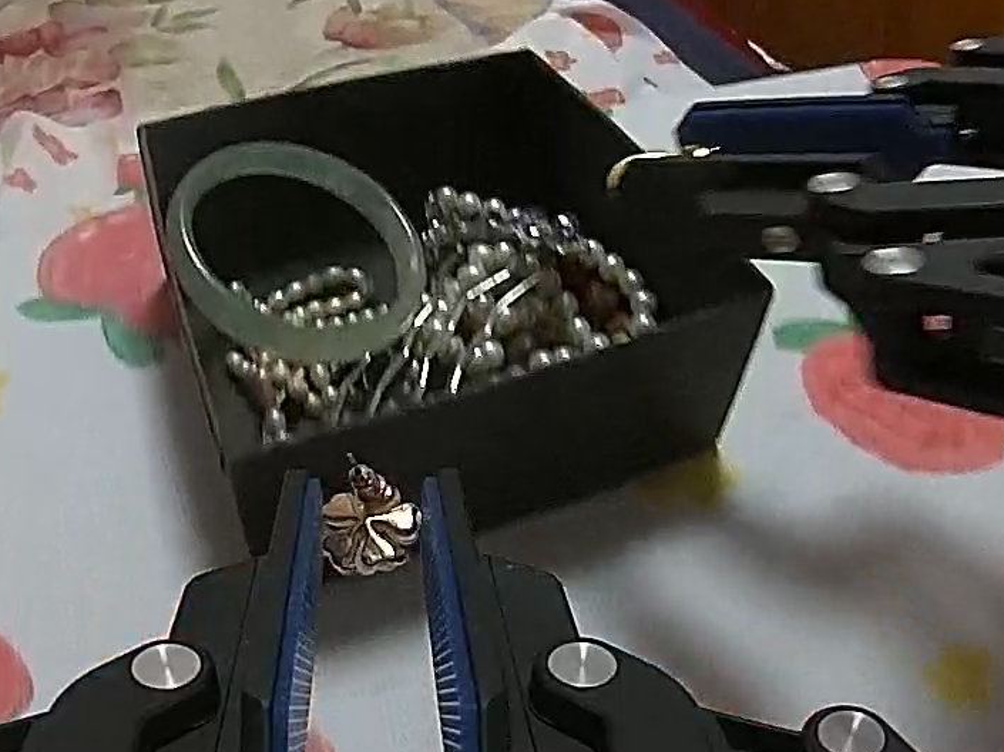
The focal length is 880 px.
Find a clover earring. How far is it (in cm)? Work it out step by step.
Position in the image: (369, 533)
Edge pixels: (339, 573), (395, 491)
Size in pixels = √((395 − 339)² + (573 − 491)²) = 99 px
Actual size ≈ 1.5 cm
Distance from the camera = focal length × actual size ÷ size in pixels = 880 × 1.5 ÷ 99 = 13.3 cm
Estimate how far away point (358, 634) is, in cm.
18.9
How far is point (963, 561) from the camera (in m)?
0.19
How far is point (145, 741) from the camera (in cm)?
6.9
